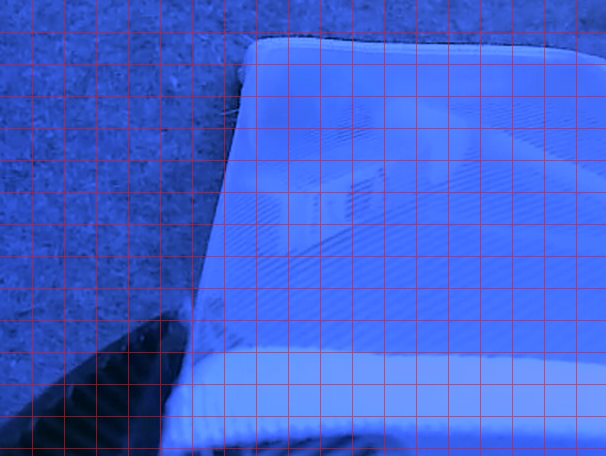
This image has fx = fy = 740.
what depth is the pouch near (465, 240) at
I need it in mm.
254 mm

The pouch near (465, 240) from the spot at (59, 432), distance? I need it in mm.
180 mm

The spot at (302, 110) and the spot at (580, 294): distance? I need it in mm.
108 mm

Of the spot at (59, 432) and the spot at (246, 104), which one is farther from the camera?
the spot at (246, 104)

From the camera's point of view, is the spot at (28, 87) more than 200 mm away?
yes

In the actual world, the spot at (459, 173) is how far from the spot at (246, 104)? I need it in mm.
76 mm

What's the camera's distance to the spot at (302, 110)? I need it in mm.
253 mm

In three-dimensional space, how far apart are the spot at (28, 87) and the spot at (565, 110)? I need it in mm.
188 mm

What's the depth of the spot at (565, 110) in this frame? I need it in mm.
261 mm

